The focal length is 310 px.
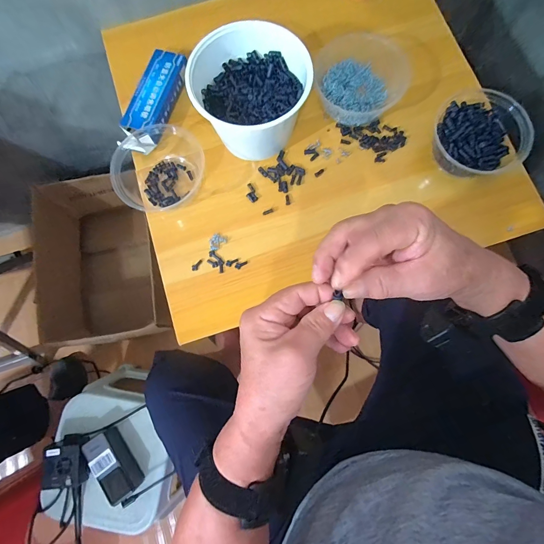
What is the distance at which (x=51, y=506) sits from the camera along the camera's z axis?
65.2 centimetres

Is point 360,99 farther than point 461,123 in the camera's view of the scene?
Yes

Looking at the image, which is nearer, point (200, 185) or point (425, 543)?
point (425, 543)

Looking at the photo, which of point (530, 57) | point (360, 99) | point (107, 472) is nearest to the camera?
point (360, 99)

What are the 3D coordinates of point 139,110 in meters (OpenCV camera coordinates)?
(-0.210, -0.256, 0.496)

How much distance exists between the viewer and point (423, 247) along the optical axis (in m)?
0.223

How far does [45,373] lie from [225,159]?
927 millimetres

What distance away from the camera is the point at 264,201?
1.621 feet

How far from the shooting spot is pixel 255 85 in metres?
0.467

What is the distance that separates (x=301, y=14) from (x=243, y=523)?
0.726 meters

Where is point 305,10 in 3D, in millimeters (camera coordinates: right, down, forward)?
(60, -467, 556)

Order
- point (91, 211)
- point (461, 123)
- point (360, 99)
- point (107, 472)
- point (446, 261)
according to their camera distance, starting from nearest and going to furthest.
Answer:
point (446, 261), point (461, 123), point (360, 99), point (107, 472), point (91, 211)

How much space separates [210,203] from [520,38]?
82.5cm

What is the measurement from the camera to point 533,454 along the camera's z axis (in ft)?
1.189

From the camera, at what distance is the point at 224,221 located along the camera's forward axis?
0.495 metres

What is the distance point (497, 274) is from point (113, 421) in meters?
0.752

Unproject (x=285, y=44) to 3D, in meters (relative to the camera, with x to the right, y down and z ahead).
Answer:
(0.019, -0.314, 0.430)

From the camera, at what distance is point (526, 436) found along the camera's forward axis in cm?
37.1

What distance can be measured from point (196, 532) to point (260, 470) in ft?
0.218

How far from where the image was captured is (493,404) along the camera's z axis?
392mm

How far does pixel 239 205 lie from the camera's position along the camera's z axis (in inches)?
19.57

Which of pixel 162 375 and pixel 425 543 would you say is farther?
pixel 162 375

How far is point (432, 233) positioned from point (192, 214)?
36.9 centimetres
